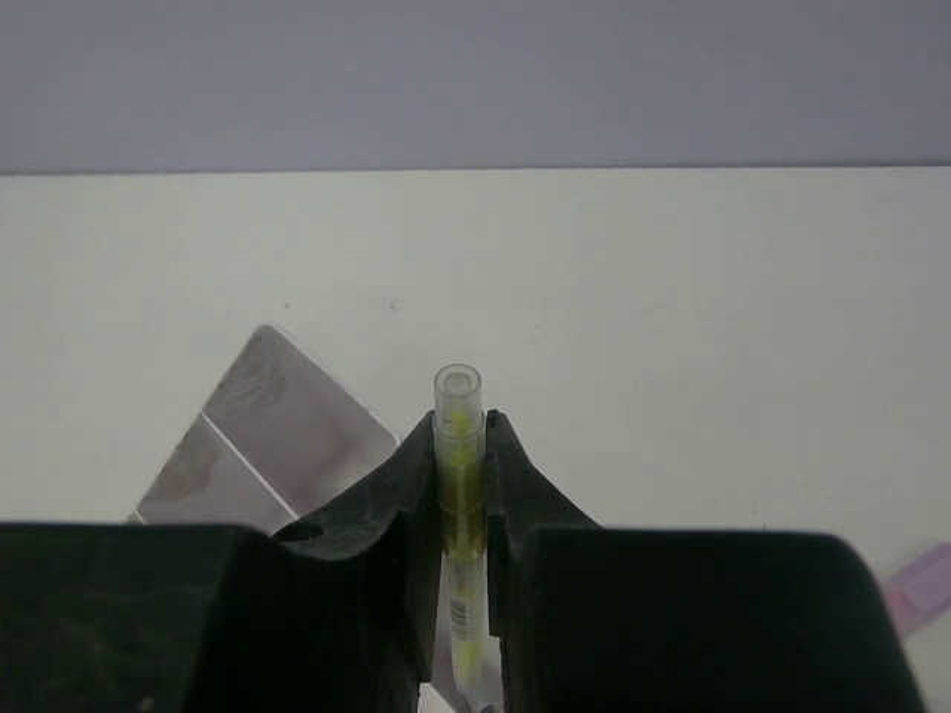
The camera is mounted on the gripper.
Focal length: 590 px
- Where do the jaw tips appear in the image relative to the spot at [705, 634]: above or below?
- The jaw tips appear above the spot at [705, 634] in the image.
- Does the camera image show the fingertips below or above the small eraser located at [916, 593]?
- In the camera image, the fingertips are above the small eraser located at [916, 593].
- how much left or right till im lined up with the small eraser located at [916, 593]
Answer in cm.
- Roughly 22.2 cm to the right.
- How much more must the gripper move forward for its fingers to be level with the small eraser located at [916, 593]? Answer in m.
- 0.015 m ahead.
